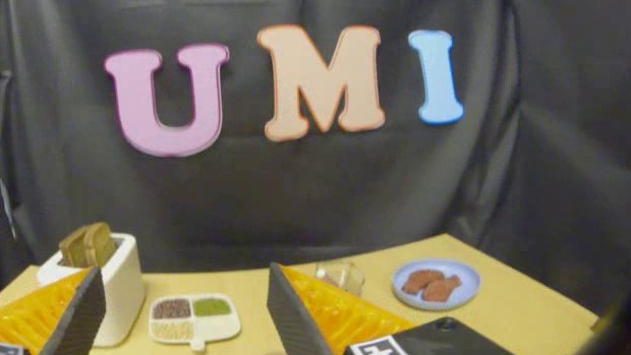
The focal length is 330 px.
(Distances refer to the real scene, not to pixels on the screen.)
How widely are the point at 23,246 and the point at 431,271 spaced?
1002mm

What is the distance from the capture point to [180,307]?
512 millimetres

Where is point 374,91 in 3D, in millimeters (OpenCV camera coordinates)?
(166, -251, 856)

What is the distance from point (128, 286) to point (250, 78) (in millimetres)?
577

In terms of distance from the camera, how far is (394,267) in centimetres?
73.9

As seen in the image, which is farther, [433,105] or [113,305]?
[433,105]

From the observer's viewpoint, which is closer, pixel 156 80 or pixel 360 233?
pixel 156 80

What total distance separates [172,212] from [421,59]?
2.754 ft

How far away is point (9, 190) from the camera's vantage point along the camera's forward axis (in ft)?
1.845

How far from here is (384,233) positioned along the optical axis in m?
0.955

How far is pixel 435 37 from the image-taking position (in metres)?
0.911

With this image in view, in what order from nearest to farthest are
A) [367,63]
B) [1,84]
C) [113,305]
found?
[113,305] < [1,84] < [367,63]

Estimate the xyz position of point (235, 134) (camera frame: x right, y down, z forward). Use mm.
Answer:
(-184, -114, 757)

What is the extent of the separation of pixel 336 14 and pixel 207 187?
2.007ft

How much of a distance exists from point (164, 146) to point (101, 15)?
0.417 meters

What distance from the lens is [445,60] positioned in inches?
36.81

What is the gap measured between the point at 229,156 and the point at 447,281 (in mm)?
600

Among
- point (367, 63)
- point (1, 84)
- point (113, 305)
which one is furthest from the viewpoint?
point (367, 63)

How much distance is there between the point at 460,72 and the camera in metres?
0.966

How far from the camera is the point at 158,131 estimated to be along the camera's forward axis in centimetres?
69.5

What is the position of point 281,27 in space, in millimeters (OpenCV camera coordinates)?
(-61, -415, 742)

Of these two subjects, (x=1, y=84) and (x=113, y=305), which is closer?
(x=113, y=305)

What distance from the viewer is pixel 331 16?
0.787 metres
